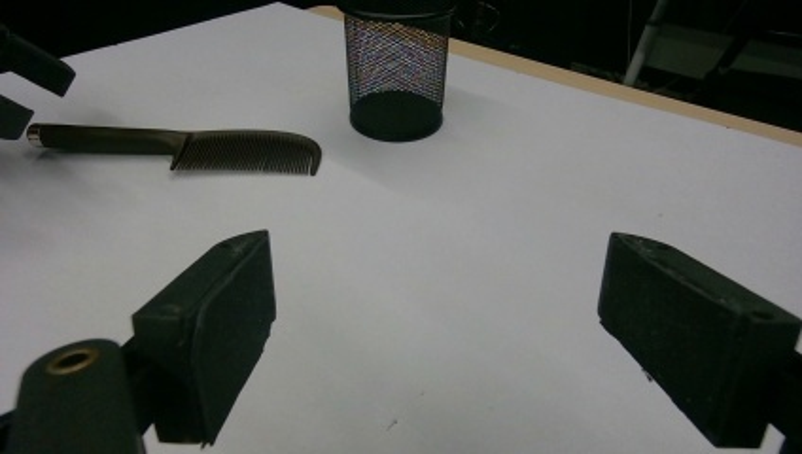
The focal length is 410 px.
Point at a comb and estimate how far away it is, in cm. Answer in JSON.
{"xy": [241, 150], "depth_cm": 31.7}
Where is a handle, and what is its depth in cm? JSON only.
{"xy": [76, 139], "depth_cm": 30.7}
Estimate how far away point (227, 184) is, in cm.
29.6
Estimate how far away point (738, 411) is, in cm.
6.6
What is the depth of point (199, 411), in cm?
6.6
